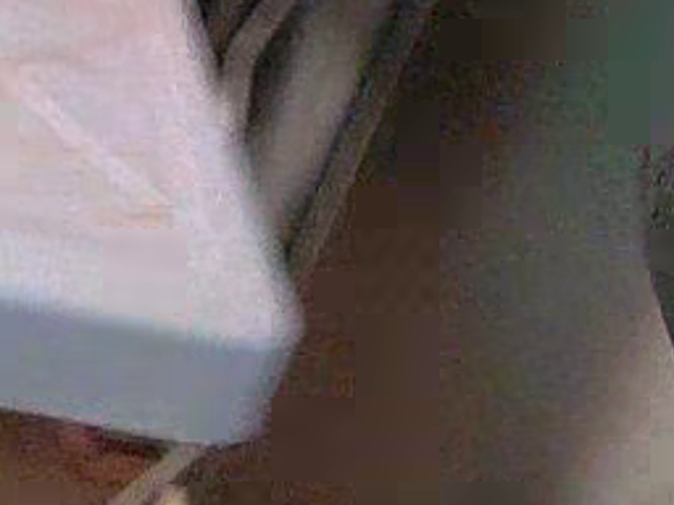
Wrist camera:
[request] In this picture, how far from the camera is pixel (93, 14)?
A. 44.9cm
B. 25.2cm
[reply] A. 44.9cm
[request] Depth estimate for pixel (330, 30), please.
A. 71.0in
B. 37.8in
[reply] B. 37.8in
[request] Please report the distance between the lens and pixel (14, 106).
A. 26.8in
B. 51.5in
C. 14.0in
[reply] C. 14.0in
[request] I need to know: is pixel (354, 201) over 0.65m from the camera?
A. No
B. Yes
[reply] B. Yes
